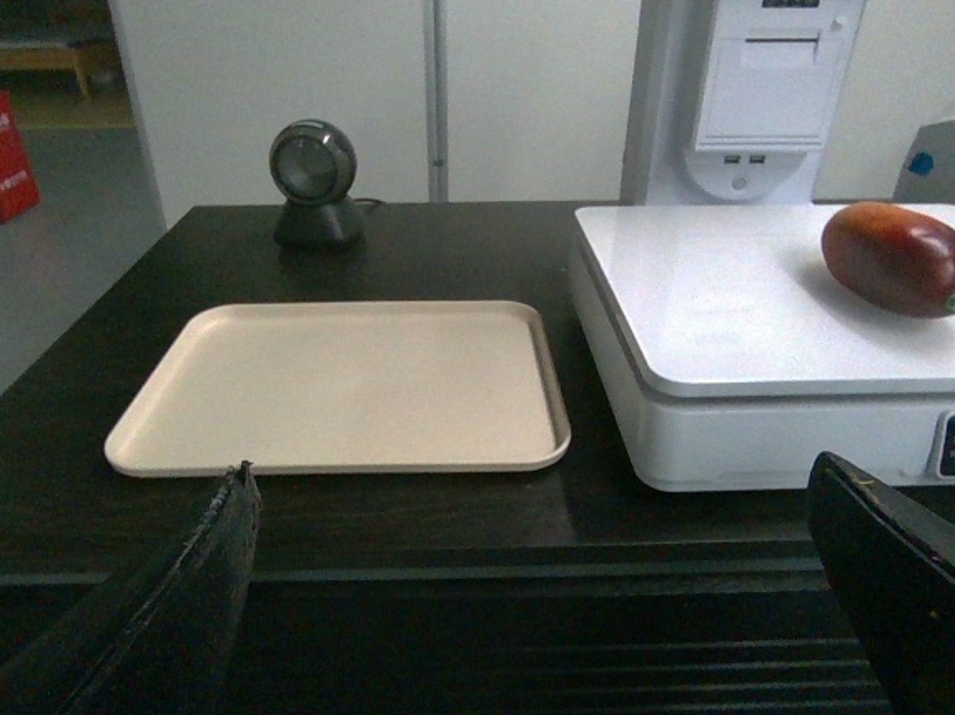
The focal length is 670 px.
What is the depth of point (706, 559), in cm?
37.4
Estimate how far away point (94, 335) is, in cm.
57.8
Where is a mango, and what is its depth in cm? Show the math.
Position in the image: (902, 261)
Edges: (883, 308), (921, 213)
Size in pixels = sqrt((921 - 883)^2 + (308 - 213)^2) = 102 px
True size ≈ 6.1 cm
Distance = focal length * true size / size in pixels = 670 * 6.1 / 102 = 40.1 cm
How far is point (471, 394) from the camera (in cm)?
49.0
